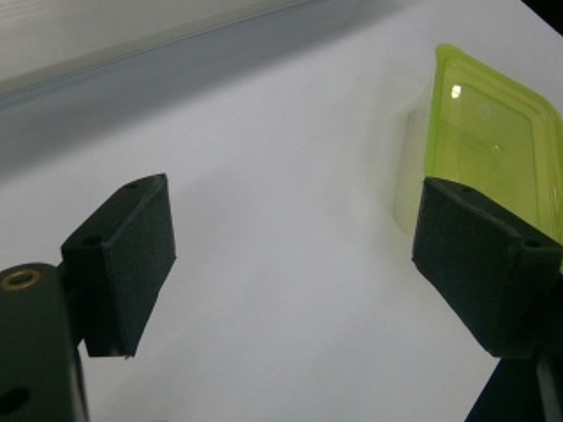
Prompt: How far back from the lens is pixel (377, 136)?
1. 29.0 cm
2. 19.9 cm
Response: 1

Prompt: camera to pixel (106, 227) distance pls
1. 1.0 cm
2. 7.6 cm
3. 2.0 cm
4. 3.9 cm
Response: 2

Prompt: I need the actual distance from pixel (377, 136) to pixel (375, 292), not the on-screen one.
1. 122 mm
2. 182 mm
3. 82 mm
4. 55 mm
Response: 1

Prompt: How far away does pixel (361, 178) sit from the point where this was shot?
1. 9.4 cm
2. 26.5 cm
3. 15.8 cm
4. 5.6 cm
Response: 2

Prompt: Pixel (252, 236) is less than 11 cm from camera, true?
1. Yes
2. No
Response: 2

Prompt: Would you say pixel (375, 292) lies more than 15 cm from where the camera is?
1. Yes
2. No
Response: 1

